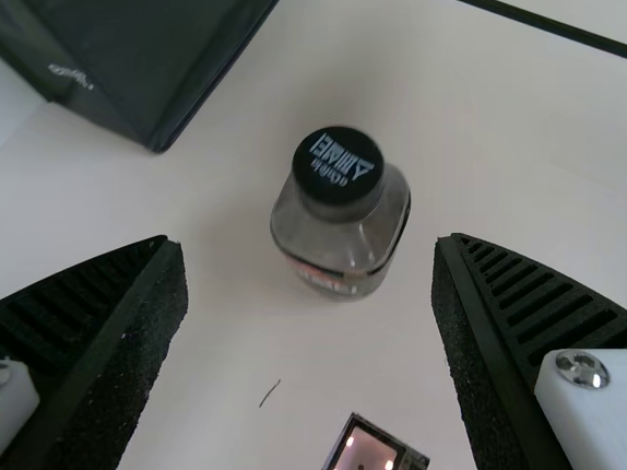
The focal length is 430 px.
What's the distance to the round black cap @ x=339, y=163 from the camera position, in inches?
~6.8 inches
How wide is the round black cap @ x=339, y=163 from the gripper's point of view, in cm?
~3.6 centimeters
